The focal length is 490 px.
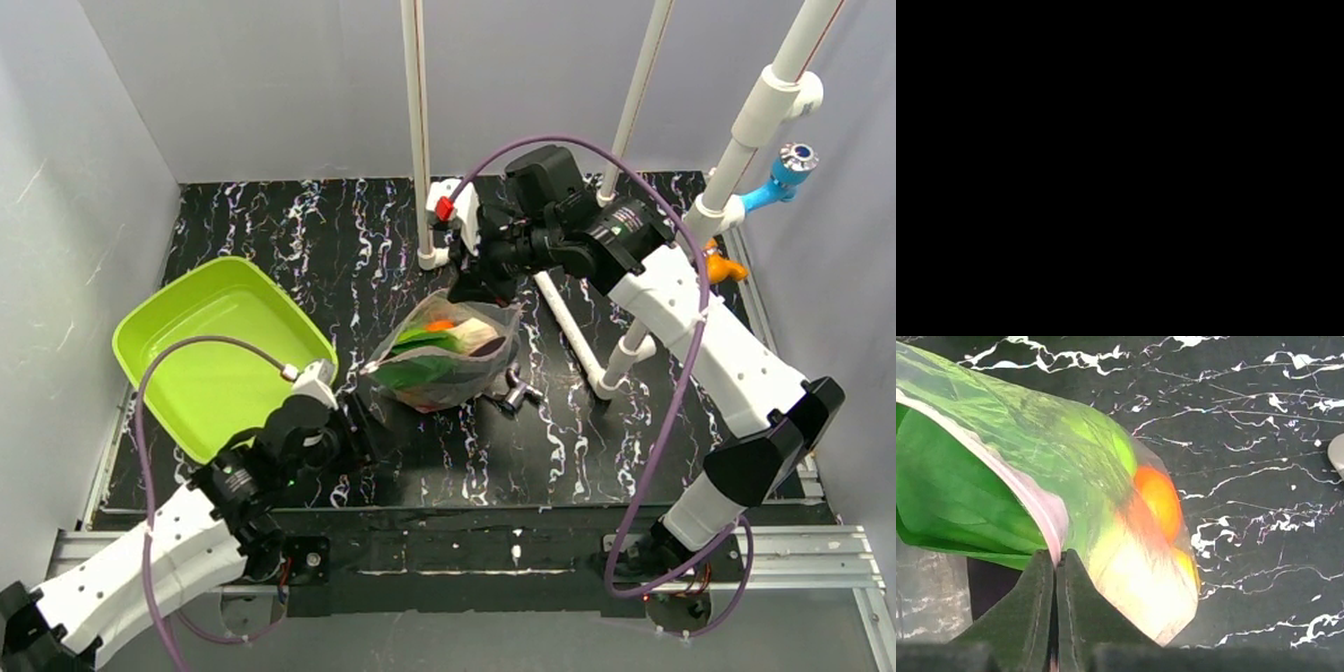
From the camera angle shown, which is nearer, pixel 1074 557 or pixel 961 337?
pixel 1074 557

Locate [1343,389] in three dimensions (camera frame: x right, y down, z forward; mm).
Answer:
(210, -109, 490)

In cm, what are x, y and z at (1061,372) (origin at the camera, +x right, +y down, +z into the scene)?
(-5.5, -12.3, 45.6)

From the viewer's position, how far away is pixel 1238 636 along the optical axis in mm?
458

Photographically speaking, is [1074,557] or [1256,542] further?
[1256,542]

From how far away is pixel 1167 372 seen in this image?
1.538 ft

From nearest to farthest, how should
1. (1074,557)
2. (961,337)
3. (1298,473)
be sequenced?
(1074,557) < (961,337) < (1298,473)

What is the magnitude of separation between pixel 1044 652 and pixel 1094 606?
0.02m

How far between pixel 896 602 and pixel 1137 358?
1.037 ft

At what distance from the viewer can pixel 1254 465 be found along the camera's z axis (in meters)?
0.47

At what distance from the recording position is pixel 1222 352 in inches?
18.79

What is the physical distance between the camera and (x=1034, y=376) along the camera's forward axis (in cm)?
45.2

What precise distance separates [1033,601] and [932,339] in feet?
1.37

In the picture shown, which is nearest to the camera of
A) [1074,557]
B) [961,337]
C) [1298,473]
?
[1074,557]

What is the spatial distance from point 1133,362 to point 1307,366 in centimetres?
16.7

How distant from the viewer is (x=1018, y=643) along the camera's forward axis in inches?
3.05

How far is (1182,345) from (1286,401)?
111 millimetres

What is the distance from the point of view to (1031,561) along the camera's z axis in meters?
0.12

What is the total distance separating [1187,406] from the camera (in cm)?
46.9

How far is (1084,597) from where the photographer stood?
102mm

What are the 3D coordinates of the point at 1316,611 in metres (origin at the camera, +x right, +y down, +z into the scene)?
(0.176, 0.097, 0.469)

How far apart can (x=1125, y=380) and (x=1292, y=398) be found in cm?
16.0

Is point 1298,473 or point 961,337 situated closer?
point 961,337
